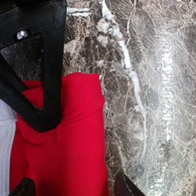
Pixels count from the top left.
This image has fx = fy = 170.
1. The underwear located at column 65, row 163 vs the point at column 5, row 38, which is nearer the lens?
The point at column 5, row 38 is closest.
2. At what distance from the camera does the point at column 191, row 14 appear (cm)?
Its depth is about 13.5 cm.
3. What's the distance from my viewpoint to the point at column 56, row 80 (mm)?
93 mm or so.
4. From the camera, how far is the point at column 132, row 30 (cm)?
It's about 13.8 cm away.
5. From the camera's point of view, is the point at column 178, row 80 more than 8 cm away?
yes
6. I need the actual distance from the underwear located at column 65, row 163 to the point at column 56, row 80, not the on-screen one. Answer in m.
Around 0.048 m, point to point.
